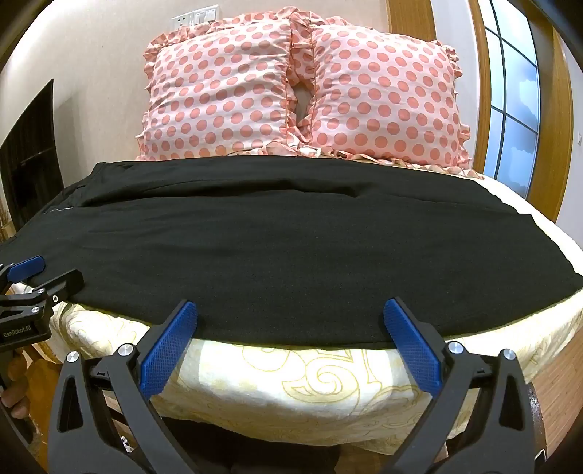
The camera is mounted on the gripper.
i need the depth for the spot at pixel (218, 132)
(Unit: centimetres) 45.5
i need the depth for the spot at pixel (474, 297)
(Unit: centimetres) 11.0
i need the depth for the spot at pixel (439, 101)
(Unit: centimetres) 35.9
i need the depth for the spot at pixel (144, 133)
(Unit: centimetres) 47.2
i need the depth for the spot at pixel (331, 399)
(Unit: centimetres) 7.4
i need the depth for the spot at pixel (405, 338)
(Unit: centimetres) 8.2
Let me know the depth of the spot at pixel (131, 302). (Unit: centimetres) 11.1
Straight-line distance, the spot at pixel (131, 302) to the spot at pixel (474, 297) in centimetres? 22.4
